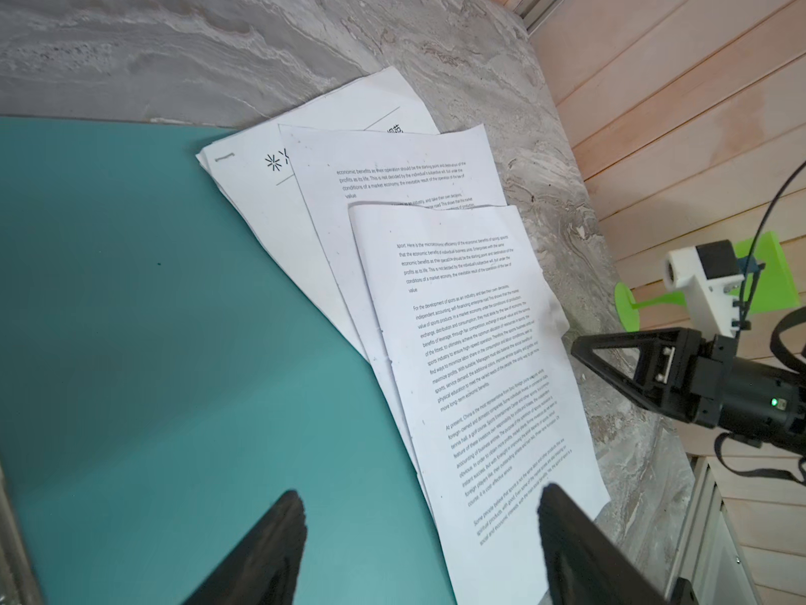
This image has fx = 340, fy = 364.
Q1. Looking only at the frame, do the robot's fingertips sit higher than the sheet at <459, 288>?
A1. No.

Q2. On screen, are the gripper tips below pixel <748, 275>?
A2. Yes.

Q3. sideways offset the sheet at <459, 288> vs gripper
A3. Estimate: 0.04 m to the right.

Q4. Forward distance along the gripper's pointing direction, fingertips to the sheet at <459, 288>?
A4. The sheet at <459, 288>: 0.20 m.

